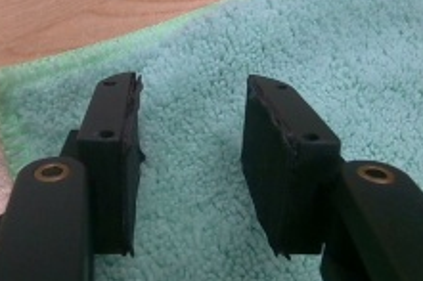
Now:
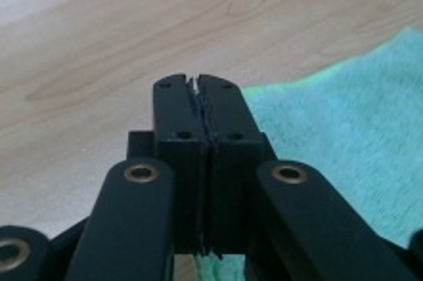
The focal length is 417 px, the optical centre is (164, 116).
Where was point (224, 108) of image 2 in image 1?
on the gripper
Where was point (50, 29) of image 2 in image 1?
out of view
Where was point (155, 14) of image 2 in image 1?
out of view
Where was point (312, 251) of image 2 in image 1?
on the gripper
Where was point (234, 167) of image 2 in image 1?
on the gripper
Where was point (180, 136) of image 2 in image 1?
on the gripper
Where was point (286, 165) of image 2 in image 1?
on the gripper
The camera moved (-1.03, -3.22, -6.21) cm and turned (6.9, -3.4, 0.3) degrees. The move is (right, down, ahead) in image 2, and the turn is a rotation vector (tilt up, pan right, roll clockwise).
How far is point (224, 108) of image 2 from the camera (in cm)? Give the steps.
Same point in image 1: it moves with the camera, so can't triangulate
Depth by eye: about 10.3 cm
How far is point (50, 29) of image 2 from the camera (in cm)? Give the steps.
Same point in image 1: out of view, so can't triangulate
Depth by eye: about 22.1 cm
